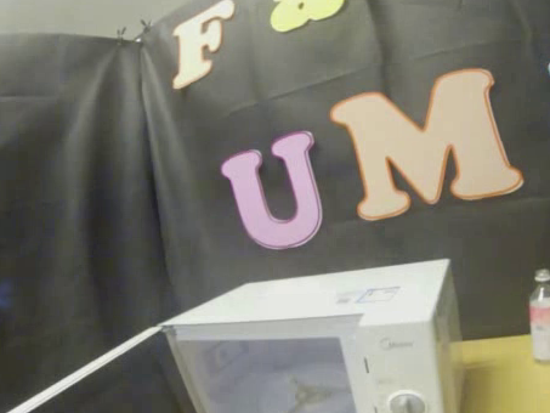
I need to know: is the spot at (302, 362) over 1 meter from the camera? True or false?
False

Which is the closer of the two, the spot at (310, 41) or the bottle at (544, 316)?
The bottle at (544, 316)

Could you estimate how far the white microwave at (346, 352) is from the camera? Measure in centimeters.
42 centimeters

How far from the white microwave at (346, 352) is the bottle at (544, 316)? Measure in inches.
16 inches

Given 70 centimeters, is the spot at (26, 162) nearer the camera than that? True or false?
False

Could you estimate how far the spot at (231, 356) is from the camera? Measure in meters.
0.65 meters

